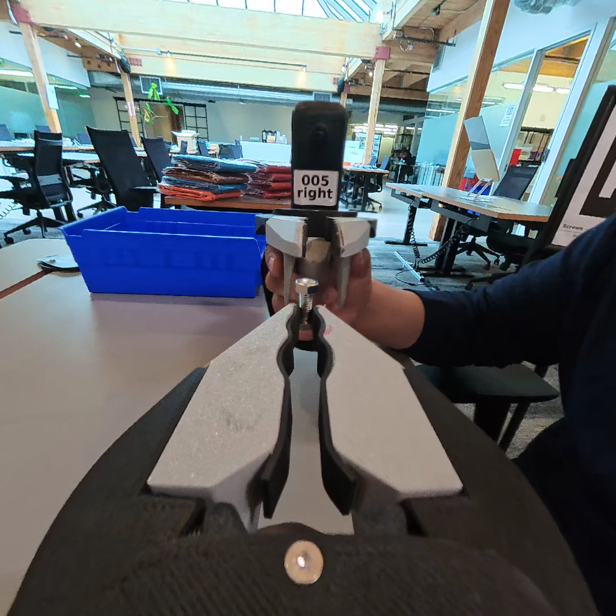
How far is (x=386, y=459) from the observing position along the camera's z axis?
0.067 metres

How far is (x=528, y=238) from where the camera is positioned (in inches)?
102.47

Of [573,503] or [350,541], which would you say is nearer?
[350,541]

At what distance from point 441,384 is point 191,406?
43.7 cm

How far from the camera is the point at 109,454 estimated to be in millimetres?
68

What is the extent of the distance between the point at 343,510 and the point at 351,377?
34 millimetres

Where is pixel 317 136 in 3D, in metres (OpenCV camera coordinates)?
(0.008, -0.136, 0.278)

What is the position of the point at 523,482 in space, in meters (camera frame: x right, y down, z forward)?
(0.044, 0.036, 0.062)

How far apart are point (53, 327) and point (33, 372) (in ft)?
0.345

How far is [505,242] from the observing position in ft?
8.731

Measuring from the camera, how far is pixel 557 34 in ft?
13.642

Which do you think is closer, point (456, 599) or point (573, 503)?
point (456, 599)

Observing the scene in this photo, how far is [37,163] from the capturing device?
3052 mm

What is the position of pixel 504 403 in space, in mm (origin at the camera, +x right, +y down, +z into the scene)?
(306, 153, 488)

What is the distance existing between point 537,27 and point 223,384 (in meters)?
6.246

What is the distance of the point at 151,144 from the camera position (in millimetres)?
2705

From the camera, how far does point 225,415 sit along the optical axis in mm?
77

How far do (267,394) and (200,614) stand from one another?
0.156 feet

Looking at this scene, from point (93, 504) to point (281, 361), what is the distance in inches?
2.20

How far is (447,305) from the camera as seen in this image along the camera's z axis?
40.9 cm
